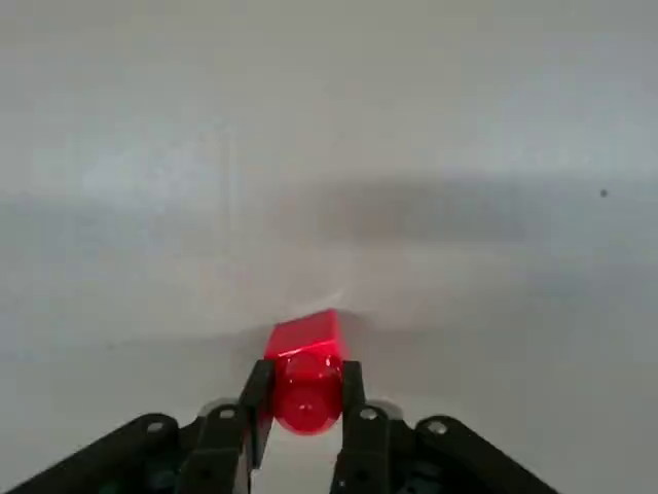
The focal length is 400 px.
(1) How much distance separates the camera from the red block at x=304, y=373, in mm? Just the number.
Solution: 147
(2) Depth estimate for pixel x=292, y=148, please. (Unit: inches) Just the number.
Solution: 7.2
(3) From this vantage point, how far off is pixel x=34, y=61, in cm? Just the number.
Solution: 17.5
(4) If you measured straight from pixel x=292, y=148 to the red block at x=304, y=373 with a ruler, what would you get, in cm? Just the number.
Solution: 9.9
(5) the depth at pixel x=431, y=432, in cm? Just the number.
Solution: 10.0
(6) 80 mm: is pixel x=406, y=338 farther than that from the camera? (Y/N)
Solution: Y.
